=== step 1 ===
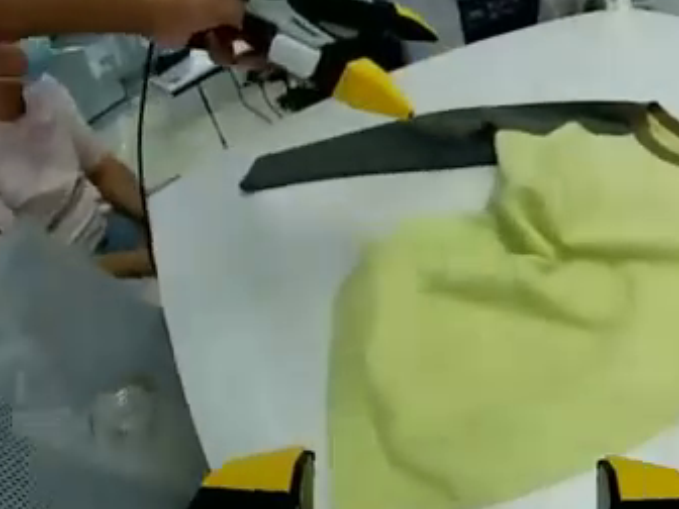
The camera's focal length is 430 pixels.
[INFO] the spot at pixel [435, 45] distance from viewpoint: 215.4 centimetres
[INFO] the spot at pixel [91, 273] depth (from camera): 32.4 centimetres
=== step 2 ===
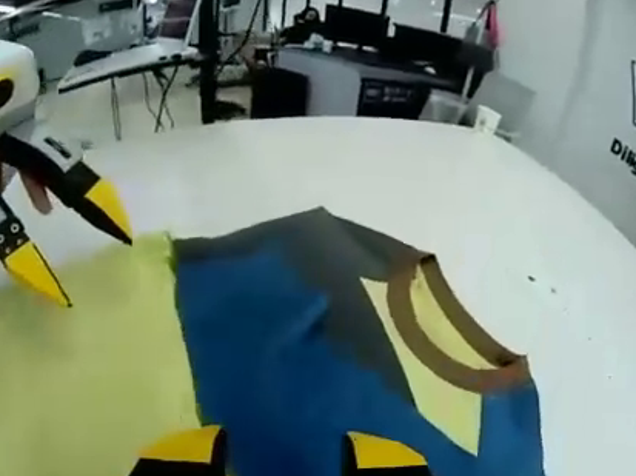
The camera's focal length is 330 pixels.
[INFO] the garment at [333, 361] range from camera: 19.1 centimetres
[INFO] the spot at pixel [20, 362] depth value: 14.2 centimetres
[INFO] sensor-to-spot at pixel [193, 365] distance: 17.4 centimetres
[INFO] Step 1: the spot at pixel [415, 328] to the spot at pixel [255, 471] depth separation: 15.4 centimetres
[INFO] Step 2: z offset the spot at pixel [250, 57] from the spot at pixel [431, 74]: 171.7 centimetres
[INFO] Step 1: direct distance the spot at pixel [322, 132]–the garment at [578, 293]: 40.6 centimetres
